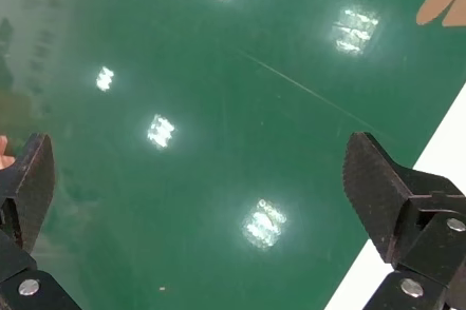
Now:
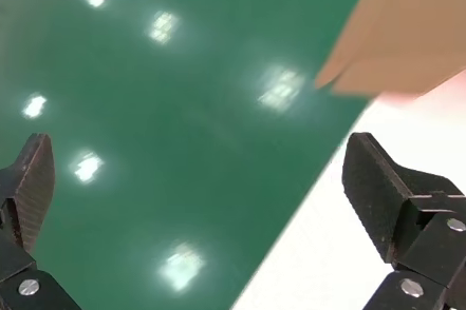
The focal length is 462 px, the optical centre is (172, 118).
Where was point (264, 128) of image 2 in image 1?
[345, 77]
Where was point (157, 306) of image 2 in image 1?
[247, 267]
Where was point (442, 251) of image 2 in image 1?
on the gripper
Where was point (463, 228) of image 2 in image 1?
on the gripper
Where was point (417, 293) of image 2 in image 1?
on the gripper
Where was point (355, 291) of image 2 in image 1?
out of view
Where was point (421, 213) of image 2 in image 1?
on the gripper
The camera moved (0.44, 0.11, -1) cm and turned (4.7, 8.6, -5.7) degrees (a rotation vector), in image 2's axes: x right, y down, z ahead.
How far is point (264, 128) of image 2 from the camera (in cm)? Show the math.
Same point in image 1: (345, 77)
Lens distortion: small
With the camera's turn undone = (345, 77) rotated by (-4.7, -8.6, 5.7) degrees = (271, 129)
Disparity in x = 271 - 264 = 7 px, too small to triangulate
Estimated depth: about 44.5 cm
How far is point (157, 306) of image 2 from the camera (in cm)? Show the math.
Same point in image 1: (247, 267)
Lens distortion: small
With the camera's turn undone = (247, 267) rotated by (-4.7, -8.6, 5.7) degrees = (161, 312)
Disparity in y = 312 - 306 = 6 px, too small to triangulate
Estimated depth: about 47.5 cm
